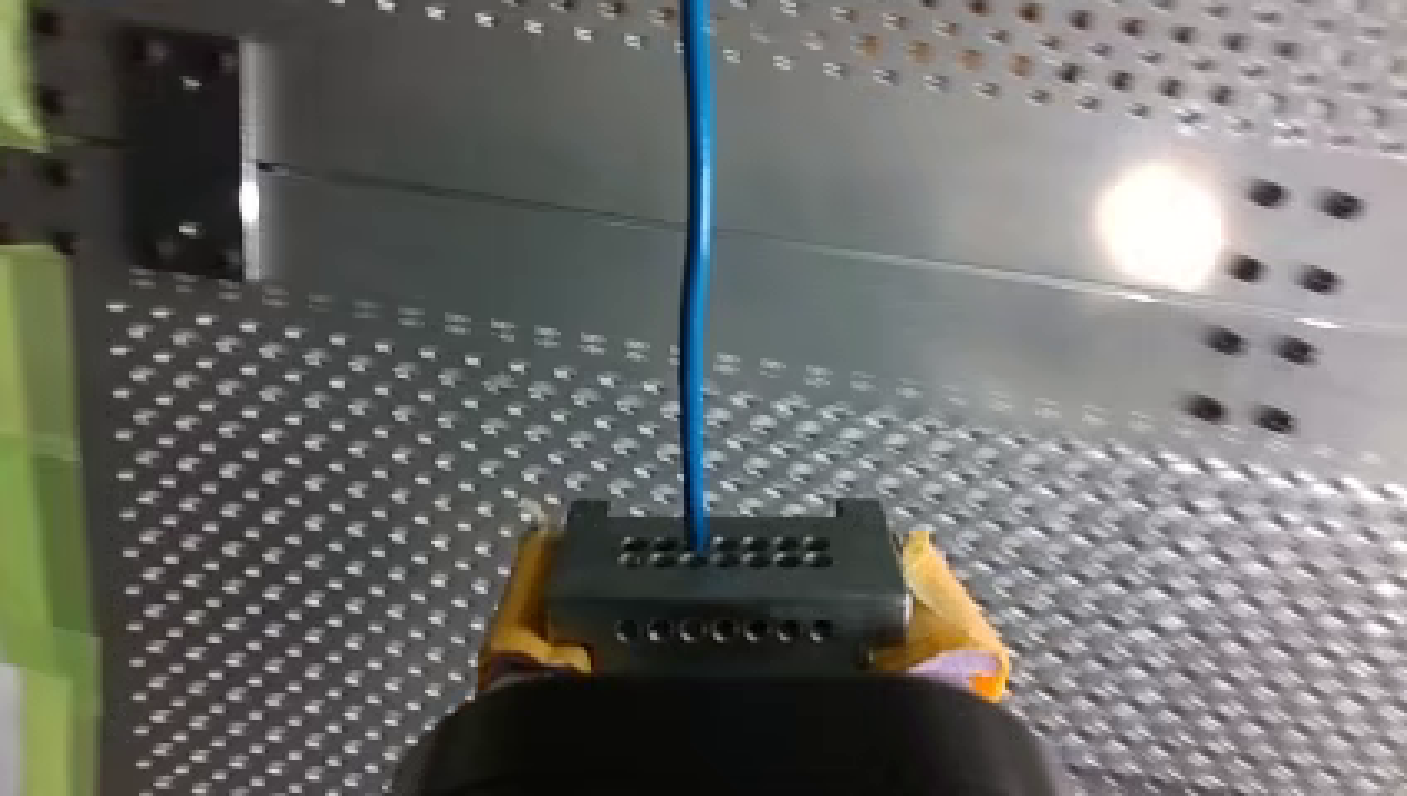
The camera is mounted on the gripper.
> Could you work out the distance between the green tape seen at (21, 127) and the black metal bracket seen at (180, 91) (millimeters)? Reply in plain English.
The real-world distance between the green tape seen at (21, 127) and the black metal bracket seen at (180, 91) is approximately 76 millimetres.
